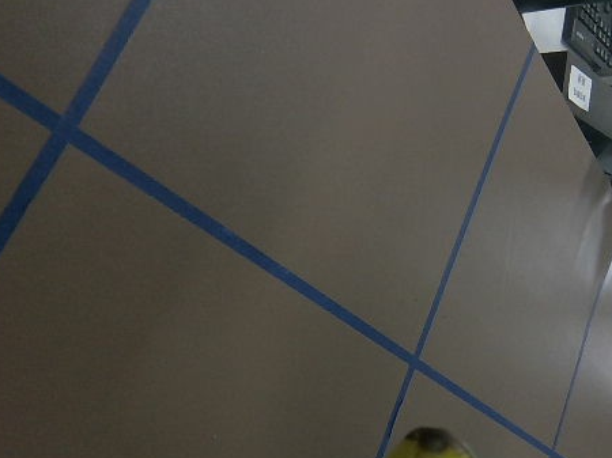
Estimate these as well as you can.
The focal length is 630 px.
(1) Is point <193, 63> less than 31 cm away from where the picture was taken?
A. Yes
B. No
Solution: B.
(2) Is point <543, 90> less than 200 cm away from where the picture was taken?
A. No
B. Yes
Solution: B.
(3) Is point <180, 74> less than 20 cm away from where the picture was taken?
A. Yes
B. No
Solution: B.
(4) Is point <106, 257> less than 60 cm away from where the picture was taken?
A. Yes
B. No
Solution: A.
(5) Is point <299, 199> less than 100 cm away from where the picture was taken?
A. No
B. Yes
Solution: B.
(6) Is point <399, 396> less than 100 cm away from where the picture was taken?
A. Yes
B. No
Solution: A.
